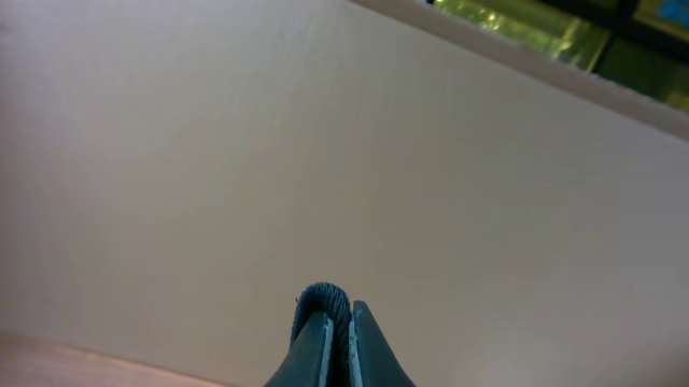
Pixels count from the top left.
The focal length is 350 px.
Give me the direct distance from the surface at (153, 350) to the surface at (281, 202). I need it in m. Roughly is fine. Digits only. 0.42
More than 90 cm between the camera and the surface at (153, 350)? no
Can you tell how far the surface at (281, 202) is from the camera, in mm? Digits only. 567
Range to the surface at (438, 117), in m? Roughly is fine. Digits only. 0.52
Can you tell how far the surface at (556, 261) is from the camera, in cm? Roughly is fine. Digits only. 61
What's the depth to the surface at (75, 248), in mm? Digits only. 592
